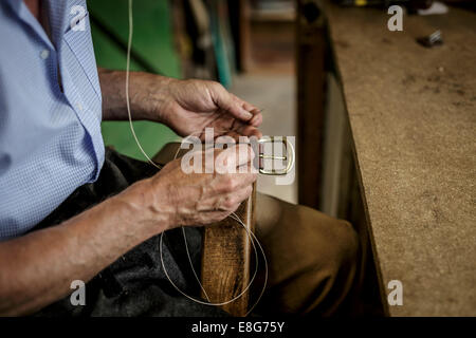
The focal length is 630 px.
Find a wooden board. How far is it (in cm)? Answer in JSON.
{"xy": [229, 259], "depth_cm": 84.6}
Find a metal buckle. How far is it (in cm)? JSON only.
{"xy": [272, 156], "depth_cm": 88.3}
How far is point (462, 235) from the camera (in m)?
0.713
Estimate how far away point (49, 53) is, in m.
0.793
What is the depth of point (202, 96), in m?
0.966
